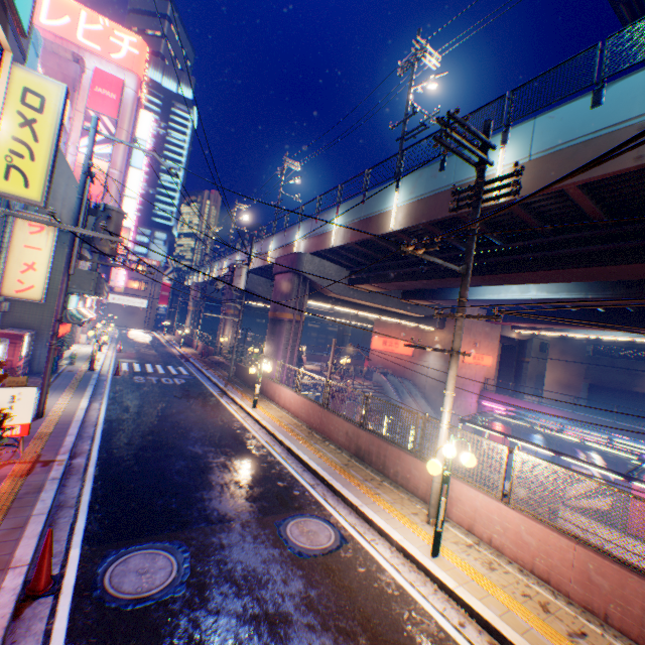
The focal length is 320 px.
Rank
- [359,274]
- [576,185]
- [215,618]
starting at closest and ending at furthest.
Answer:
[215,618], [576,185], [359,274]

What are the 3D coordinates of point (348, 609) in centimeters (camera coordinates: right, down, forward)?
(41, 459, 516)

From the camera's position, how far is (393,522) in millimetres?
7520

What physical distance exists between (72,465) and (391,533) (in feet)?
26.2

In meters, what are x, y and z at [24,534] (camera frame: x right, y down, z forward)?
(-4.95, 3.53, 5.36)

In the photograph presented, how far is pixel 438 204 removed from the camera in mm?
12914

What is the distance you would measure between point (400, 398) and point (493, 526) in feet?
74.3

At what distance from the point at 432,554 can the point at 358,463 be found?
4.43m

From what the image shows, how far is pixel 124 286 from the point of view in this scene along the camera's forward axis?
48500mm

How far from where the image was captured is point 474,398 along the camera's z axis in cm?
3164

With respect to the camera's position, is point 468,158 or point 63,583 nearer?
point 63,583

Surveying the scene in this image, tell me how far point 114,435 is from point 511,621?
11090mm

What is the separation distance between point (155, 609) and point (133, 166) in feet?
143

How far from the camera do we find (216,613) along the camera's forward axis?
473 centimetres

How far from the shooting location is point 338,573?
232 inches

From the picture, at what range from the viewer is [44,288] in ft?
42.0

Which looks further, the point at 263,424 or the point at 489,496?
the point at 263,424

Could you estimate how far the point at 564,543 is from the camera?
19.8ft

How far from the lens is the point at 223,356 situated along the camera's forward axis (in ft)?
110

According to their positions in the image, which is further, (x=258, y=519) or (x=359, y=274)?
(x=359, y=274)

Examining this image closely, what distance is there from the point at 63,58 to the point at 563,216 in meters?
45.8

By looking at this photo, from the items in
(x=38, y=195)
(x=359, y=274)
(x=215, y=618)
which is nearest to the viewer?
(x=215, y=618)

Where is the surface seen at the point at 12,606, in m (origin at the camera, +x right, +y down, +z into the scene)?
(-3.97, 3.64, 4.13)
